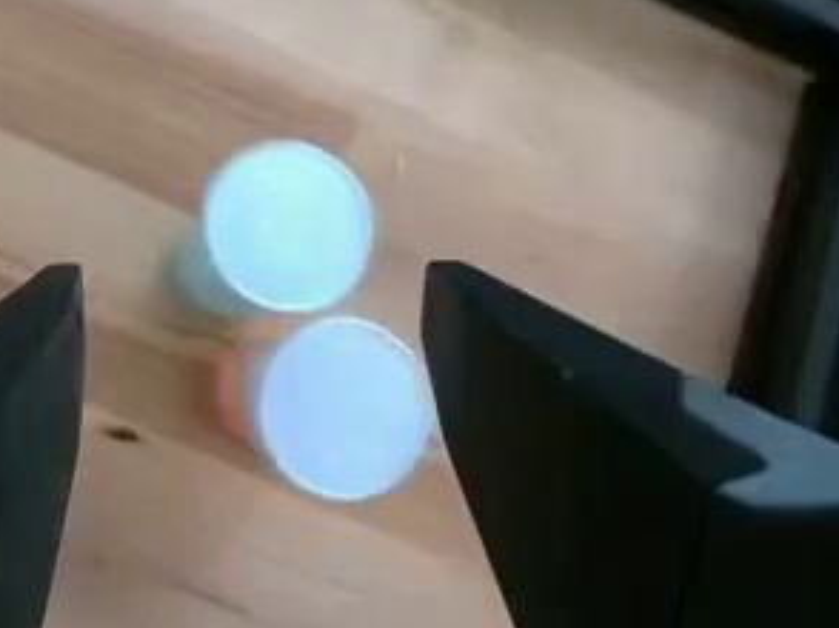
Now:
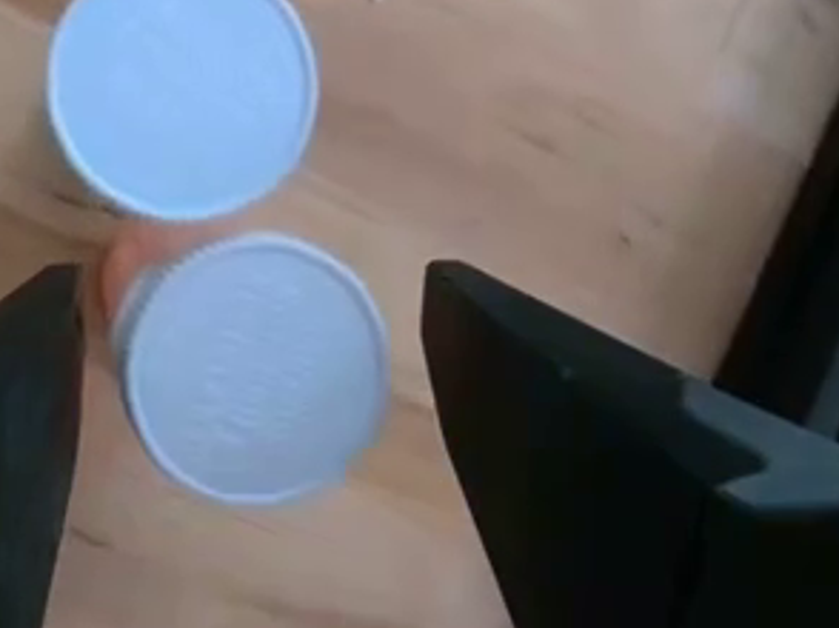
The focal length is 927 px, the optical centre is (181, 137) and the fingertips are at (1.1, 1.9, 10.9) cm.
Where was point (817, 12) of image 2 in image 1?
[741, 151]
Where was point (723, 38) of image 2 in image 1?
[672, 176]
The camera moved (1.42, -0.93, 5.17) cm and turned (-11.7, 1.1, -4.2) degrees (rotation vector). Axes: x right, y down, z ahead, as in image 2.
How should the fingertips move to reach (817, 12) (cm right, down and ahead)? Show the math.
Same point in image 1: (741, 151)
Lens distortion: small
Without the rotation = (741, 151) rotated by (11.7, -1.1, 4.2) degrees = (729, 2)
Parallax in x = 729 − 817 = -88 px
Pixels from centre = 729 − 181 = 548 px
Depth = (focal length × move right − pixels from centre × move ahead) ÷ parallax = (927 × 1.42 − 548 × 5.17) ÷ (-88) = (1316.34 − 2833.16) ÷ (-88) = -1516.82 ÷ (-88) = 17.2 cm
Right of the camera = (x − centre x) × depth ÷ focal length = (817 − 181) × 17.2 ÷ 927 = 11.8 cm
Down from the camera = (y − centre y) × depth ÷ focal length = (12 − 137) × 17.2 ÷ 927 = -2.3 cm
From the fingertips = (right, down, depth) − fingertips = (11.8, -2.3, 17.2) − (1.1, 1.9, 10.9) = (10.7, -4.2, 6.3) cm
Would closing now pinch that exact spot? no
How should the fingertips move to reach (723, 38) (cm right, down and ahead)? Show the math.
Same point in image 1: (672, 176)
Lens distortion: small
Without the rotation = (672, 176) rotated by (11.7, -1.1, 4.2) degrees = (656, 22)
Parallax in x = 656 − 723 = -67 px
Pixels from centre = 656 − 181 = 475 px
Depth = (focal length × move right − pixels from centre × move ahead) ÷ parallax = (927 × 1.42 − 475 × 5.17) ÷ (-67) = (1316.34 − 2455.75) ÷ (-67) = -1139.41 ÷ (-67) = 17.0 cm
Right of the camera = (x − centre x) × depth ÷ focal length = (723 − 181) × 17.0 ÷ 927 = 9.9 cm
Down from the camera = (y − centre y) × depth ÷ focal length = (38 − 137) × 17.0 ÷ 927 = -1.8 cm
From the fingertips = (right, down, depth) − fingertips = (9.9, -1.8, 17.0) − (1.1, 1.9, 10.9) = (8.8, -3.7, 6.1) cm
Would closing now pinch that exact spot? no
